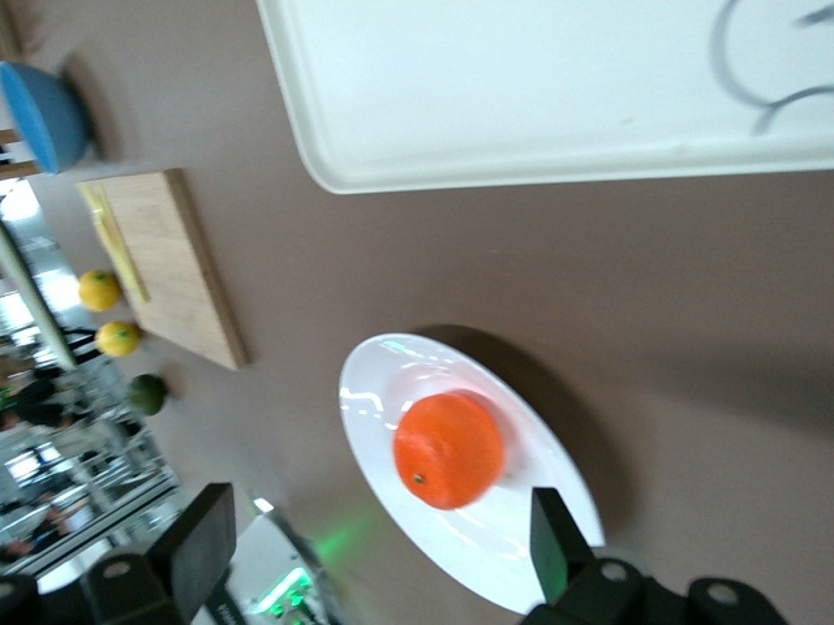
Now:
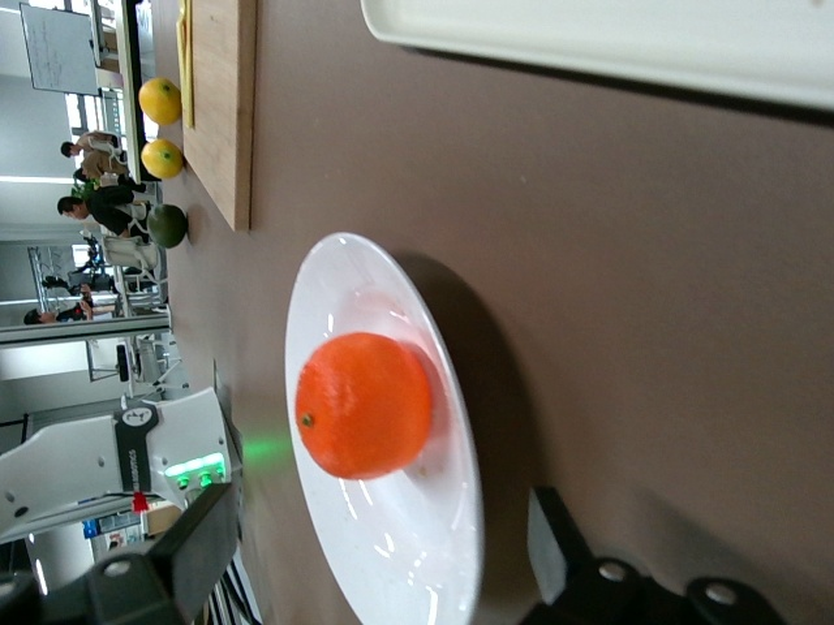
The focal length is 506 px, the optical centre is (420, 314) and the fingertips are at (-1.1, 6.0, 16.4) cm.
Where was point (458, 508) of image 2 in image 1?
[551, 486]
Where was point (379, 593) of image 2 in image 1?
[521, 583]
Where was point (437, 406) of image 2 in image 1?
[500, 424]
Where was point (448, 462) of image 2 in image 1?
[528, 458]
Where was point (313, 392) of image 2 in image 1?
[414, 457]
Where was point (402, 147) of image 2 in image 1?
[385, 258]
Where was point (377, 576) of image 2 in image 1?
[512, 572]
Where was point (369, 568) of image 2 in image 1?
[502, 570]
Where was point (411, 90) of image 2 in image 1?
[377, 219]
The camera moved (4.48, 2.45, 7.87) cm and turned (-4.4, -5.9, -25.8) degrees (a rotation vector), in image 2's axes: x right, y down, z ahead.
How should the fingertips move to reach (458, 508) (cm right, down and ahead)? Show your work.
Match in image 1: (551, 486)
Lens distortion: small
With the camera's turn undone = (551, 486) rotated by (4.4, 5.9, 25.8) degrees = (522, 499)
Disparity in x = 522 - 458 = 64 px
Pixels from centre = 522 - 420 = 102 px
Depth = (focal length × move right - pixels from centre × move ahead) / disparity = (506 × 4.48 - 102 × 7.87) / 64 = (2266.88 - 802.74) / 64 = 1464.14 / 64 = 22.9 cm
Right of the camera = (x - centre x) × depth / focal length = (458 - 420) × 22.9 / 506 = 1.7 cm
Down from the camera = (y - centre y) × depth / focal length = (508 - 314) × 22.9 / 506 = 8.8 cm
Offset = (right, down, depth) - fingertips = (1.7, 8.8, 22.9) - (-1.1, 6.0, 16.4) = (2.8, 2.8, 6.5) cm
Between the fingers? no
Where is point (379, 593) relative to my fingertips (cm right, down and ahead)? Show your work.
Match in image 1: (521, 583)
Lens distortion: small
With the camera's turn undone = (521, 583) rotated by (4.4, 5.9, 25.8) degrees = (453, 567)
Disparity in x = 453 - 379 = 74 px
Pixels from centre = 453 - 420 = 33 px
Depth = (focal length × move right - pixels from centre × move ahead) / disparity = (506 × 4.48 - 33 × 7.87) / 74 = (2266.88 - 259.71) / 74 = 2007.17 / 74 = 27.1 cm
Right of the camera = (x - centre x) × depth / focal length = (379 - 420) × 27.1 / 506 = -2.2 cm
Down from the camera = (y - centre y) × depth / focal length = (593 - 314) × 27.1 / 506 = 14.9 cm
Offset = (right, down, depth) - fingertips = (-2.2, 14.9, 27.1) - (-1.1, 6.0, 16.4) = (-1.1, 8.9, 10.7) cm
Between the fingers? no
